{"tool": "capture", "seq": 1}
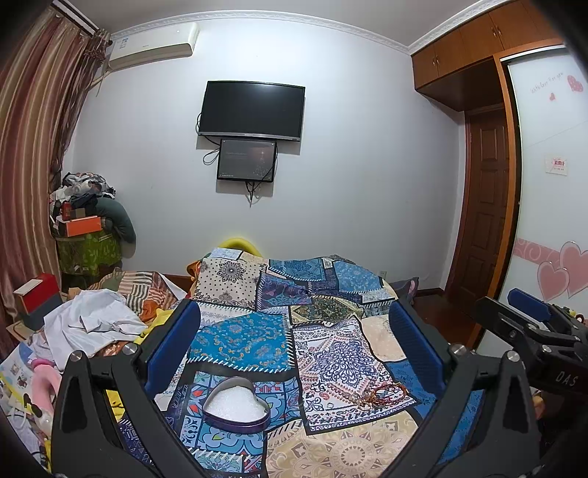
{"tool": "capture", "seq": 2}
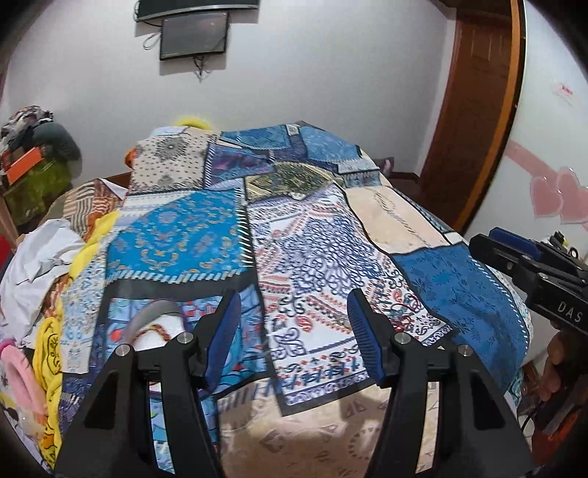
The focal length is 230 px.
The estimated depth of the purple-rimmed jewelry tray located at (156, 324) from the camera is eighteen centimetres.
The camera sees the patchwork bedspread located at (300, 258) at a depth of twenty-five centimetres.
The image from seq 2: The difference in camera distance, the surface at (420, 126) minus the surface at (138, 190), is one hundred twenty-five centimetres.
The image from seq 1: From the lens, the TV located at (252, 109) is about one hundred forty centimetres away.
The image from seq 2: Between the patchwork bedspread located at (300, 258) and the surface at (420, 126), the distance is two hundred twenty centimetres.
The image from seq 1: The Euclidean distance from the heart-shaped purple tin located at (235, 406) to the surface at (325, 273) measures seventy-nine centimetres.
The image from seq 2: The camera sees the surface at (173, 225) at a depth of thirty-two centimetres.
